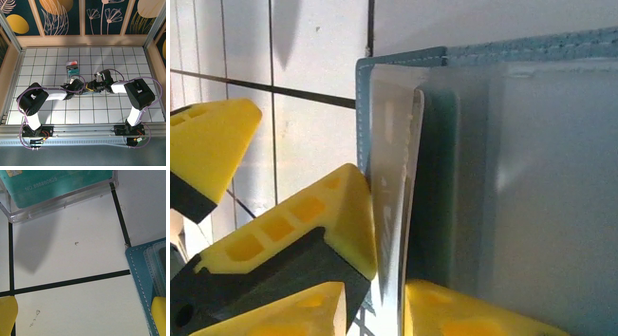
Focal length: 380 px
<question>How much more forward travel do the fingers need to be level with the thin pale sheet located at column 394, row 177 (mm)? Digits only.</question>
<answer>30</answer>
<question>Distance between end-effector fingertips and the slate-blue card holder located at column 554, row 168 (mm)? Digits only.</question>
<answer>52</answer>
<question>Sideways, where's the thin pale sheet located at column 394, row 177 compared to the fingertips (mm)? Digits only. Positive means right.</question>
<answer>7</answer>
